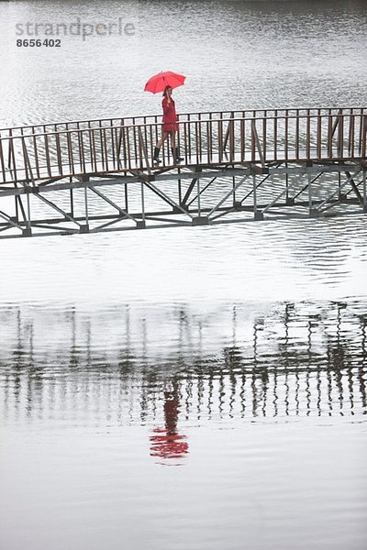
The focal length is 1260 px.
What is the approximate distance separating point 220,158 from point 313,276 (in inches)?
416

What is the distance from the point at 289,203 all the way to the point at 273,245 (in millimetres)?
11119

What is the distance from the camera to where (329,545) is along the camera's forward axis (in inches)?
1033

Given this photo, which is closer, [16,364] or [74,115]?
[16,364]

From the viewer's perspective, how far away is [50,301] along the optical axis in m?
44.2

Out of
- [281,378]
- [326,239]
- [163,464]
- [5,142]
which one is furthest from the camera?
[5,142]

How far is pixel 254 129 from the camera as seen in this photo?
36969 millimetres

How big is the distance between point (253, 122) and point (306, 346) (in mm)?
7061

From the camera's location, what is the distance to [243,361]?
124ft

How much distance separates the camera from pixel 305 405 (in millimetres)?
34094

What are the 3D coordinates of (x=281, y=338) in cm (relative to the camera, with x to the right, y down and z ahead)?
(304, 199, 3938)

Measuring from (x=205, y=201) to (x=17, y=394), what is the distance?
2294cm

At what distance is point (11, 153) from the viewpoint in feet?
125

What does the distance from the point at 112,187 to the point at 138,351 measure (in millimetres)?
21507

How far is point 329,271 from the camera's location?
47500mm

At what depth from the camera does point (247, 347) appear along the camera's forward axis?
3884cm

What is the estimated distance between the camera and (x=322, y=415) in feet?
109

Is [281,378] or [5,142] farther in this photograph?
[5,142]

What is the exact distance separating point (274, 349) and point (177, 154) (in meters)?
6.69

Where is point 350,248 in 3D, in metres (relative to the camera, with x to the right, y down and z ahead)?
(6.69, -1.04, 50.53)

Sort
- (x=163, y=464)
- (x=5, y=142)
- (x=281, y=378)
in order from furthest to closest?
(x=5, y=142) → (x=281, y=378) → (x=163, y=464)

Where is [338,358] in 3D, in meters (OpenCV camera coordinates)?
(4.58, 2.49, 37.50)

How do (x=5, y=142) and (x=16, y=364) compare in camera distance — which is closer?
(x=16, y=364)
